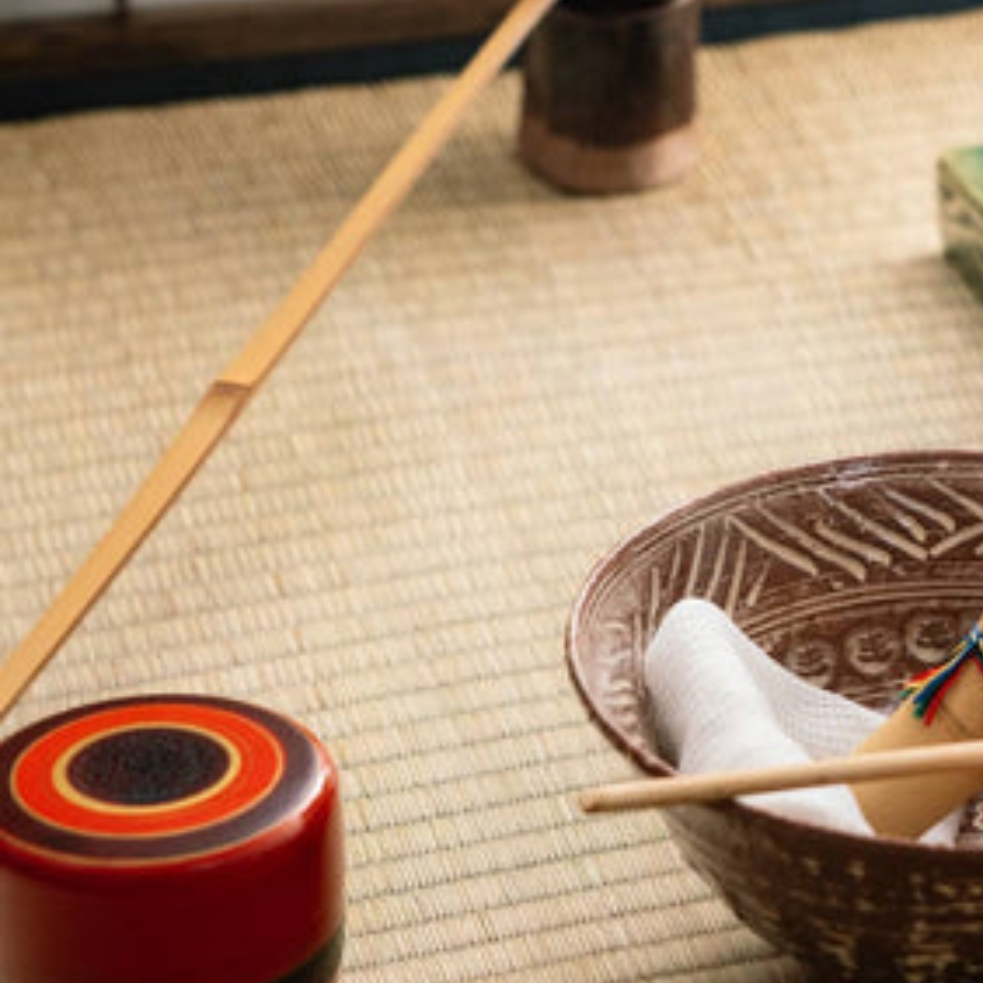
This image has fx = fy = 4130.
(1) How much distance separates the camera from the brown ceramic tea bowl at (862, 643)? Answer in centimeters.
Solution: The z-distance from the camera to the brown ceramic tea bowl at (862, 643) is 79.6 cm.
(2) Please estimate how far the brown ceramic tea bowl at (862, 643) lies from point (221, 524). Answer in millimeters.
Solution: Point (221, 524) lies at a distance from the brown ceramic tea bowl at (862, 643) of about 188 mm.
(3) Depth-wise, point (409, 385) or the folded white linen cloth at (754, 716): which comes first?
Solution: Depth-wise, of point (409, 385) and the folded white linen cloth at (754, 716), the nearer is the folded white linen cloth at (754, 716).
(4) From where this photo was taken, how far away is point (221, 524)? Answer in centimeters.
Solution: Measured from the camera, point (221, 524) is 91.7 cm away.
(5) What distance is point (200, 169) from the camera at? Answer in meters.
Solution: In camera coordinates, point (200, 169) has a depth of 1.104 m.
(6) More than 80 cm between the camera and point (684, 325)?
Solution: yes
